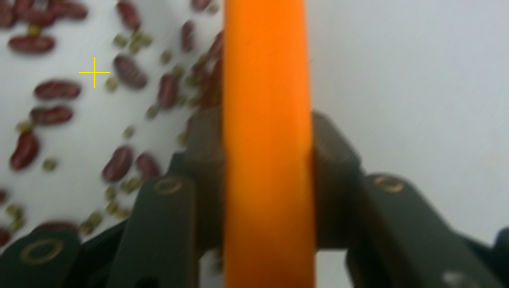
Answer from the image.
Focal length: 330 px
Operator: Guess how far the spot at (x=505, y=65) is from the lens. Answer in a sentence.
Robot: The camera sees the spot at (x=505, y=65) at a depth of 20.9 centimeters.
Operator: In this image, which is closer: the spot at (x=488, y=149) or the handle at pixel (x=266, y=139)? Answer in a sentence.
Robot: Depth-wise, of the spot at (x=488, y=149) and the handle at pixel (x=266, y=139), the nearer is the handle at pixel (x=266, y=139).
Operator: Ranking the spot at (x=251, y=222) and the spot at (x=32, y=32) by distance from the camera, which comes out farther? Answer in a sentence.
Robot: Of the spot at (x=251, y=222) and the spot at (x=32, y=32), the one sitting further away is the spot at (x=32, y=32).
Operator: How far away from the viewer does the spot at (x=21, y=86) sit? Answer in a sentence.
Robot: Relative to the camera, the spot at (x=21, y=86) sits at a depth of 12.8 centimeters.
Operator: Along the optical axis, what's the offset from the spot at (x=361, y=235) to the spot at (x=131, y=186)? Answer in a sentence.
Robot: The distance from the camera to the spot at (x=131, y=186) exceeds that to the spot at (x=361, y=235) by 6.6 centimeters.
